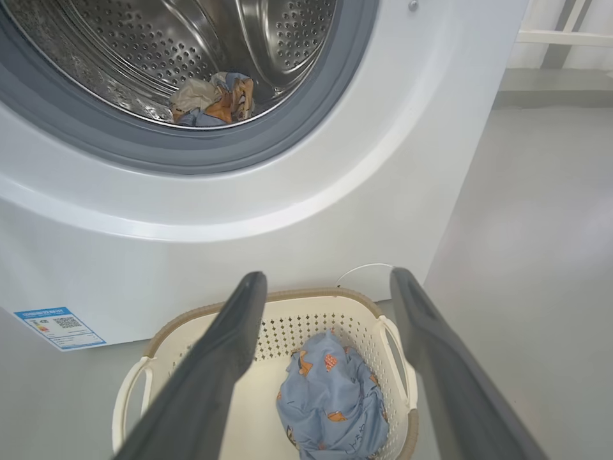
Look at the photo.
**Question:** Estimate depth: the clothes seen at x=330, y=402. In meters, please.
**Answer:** 0.364 m

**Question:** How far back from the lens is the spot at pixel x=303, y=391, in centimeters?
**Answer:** 40.0 cm

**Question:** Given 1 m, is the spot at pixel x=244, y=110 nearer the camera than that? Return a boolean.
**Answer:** true

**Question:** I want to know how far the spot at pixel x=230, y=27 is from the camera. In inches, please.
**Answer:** 20.1 in

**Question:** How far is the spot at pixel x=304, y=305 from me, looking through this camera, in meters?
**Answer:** 0.416 m

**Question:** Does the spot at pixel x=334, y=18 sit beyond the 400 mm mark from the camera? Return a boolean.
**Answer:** false

